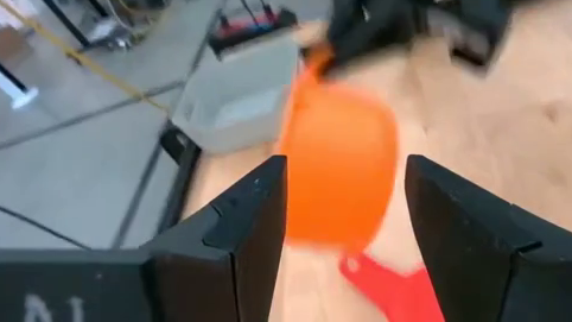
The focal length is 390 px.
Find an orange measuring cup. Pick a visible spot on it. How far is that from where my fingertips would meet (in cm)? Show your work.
Where the fingertips would meet: pixel (348, 179), depth ≈ 11.0 cm
Orange measuring cup: pixel (337, 141), depth ≈ 17.9 cm
Ahead = object depth - fingertip depth = 17.9 - 11.0 = 6.9 cm
Right of the fingertips ≈ 0.1 cm
Down from the fingertips ≈ -0.5 cm
Straight-line distance = √(ahead² + right² + down²) = √(6.9² + 0.1² + (-0.5)²) = 6.9 cm
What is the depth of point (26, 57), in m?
5.080
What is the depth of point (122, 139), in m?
2.520
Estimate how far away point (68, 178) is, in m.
2.413
